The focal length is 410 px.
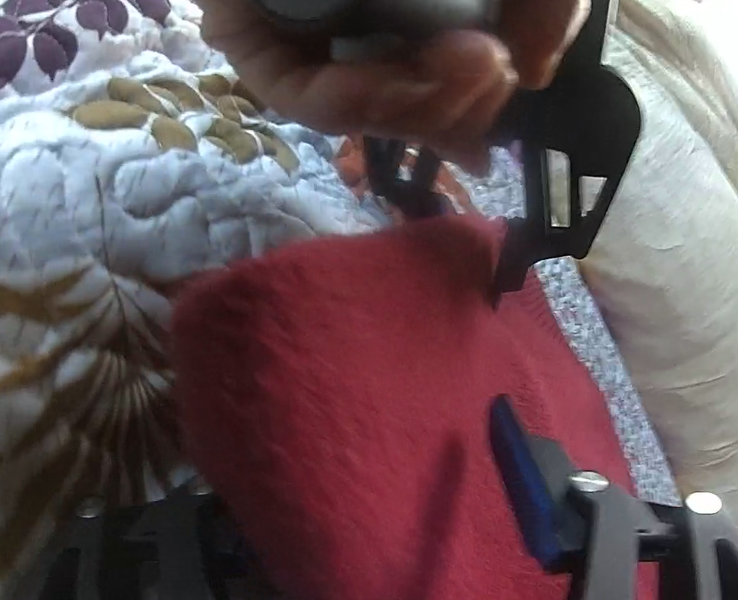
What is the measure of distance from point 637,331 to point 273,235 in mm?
504

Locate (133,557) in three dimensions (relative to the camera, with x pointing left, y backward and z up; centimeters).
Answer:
(4.6, -5.8, -4.9)

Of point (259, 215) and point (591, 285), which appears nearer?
point (259, 215)

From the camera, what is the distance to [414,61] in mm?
68

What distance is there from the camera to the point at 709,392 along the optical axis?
0.417m

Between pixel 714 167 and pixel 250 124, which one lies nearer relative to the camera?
pixel 250 124

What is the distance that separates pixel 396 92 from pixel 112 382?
0.084m

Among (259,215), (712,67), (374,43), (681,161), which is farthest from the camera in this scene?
(712,67)

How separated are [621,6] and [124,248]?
75.1 centimetres

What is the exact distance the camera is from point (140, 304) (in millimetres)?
87

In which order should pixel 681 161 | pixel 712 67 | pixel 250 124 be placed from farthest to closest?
pixel 712 67 → pixel 681 161 → pixel 250 124

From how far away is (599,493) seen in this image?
0.215ft

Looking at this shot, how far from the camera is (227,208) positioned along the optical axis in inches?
4.77

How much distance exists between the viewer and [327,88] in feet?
0.248

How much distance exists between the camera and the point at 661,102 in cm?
41.8

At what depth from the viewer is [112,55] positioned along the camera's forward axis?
10.9 cm

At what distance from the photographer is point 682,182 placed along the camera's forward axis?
391 millimetres

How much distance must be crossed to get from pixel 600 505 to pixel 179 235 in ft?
0.388

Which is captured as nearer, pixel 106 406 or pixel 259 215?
pixel 106 406

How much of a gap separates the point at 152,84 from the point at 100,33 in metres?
0.034

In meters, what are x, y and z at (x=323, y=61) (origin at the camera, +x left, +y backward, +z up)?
(0.010, -0.075, 0.050)

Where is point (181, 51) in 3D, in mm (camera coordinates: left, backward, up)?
(78, -134, 101)

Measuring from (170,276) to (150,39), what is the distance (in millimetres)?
107
